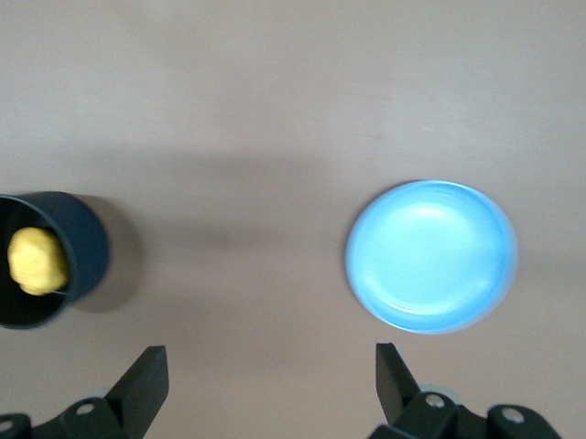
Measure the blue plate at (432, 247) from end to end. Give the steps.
Real size ≈ 21.6 cm
Endpoints: (346, 256), (516, 256)
Size in the image = 516 - 346 = 170 px
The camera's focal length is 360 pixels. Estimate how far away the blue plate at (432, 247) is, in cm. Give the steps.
Depth = focal length * real size / size in the image = 360 * 21.6 / 170 = 45.7 cm
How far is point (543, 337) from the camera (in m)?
0.47
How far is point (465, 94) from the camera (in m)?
0.41
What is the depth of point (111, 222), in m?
0.49
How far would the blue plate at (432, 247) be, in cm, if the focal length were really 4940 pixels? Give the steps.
Depth = focal length * real size / size in the image = 4940 * 21.6 / 170 = 627.7 cm
